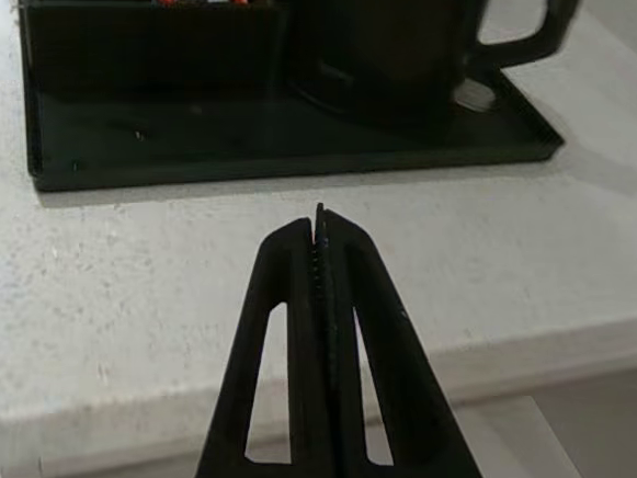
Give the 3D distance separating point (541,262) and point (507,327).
Just about 2.5 inches.
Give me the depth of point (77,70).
Roughly 17.7 inches.
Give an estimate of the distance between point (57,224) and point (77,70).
Somewhere around 5.2 inches.
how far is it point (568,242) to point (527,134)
About 4.1 inches.
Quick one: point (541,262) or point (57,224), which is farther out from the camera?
The more distant is point (541,262).
